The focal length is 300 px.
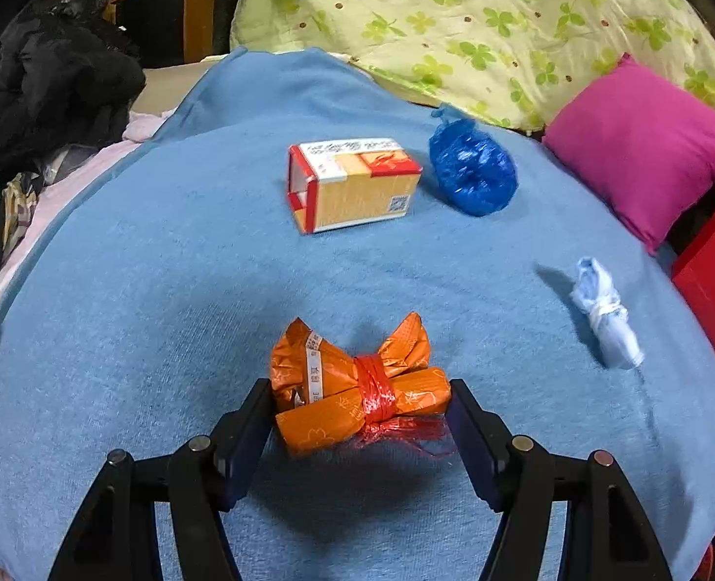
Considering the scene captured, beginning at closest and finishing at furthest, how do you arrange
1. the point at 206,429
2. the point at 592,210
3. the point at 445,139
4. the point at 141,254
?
the point at 206,429 < the point at 141,254 < the point at 445,139 < the point at 592,210

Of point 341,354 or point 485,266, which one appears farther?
point 485,266

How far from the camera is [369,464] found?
0.11 m

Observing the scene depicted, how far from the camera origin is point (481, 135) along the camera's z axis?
199 mm

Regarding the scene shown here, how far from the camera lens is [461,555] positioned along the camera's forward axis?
0.08 metres

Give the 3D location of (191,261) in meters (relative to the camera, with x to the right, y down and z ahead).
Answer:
(-0.103, -0.019, 0.166)

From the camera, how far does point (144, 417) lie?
0.336 feet

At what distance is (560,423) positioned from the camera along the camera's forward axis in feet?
0.40

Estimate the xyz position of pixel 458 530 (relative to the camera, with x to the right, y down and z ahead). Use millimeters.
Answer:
(42, 97, 89)

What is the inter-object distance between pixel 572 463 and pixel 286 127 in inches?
15.73

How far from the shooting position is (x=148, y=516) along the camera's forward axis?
0.05 m

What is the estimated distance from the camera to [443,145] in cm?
22.1

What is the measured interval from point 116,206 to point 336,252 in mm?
210

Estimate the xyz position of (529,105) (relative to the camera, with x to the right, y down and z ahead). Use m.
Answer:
(0.448, -0.496, 0.587)

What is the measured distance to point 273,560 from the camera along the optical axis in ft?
0.25

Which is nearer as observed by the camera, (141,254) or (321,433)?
(321,433)

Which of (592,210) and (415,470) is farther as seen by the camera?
(592,210)

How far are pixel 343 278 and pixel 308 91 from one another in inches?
14.61

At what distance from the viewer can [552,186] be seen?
1.040 feet

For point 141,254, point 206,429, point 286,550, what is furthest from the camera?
point 141,254

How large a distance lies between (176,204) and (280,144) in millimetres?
136

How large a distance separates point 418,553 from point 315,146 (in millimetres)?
230

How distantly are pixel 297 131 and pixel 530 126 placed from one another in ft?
2.10
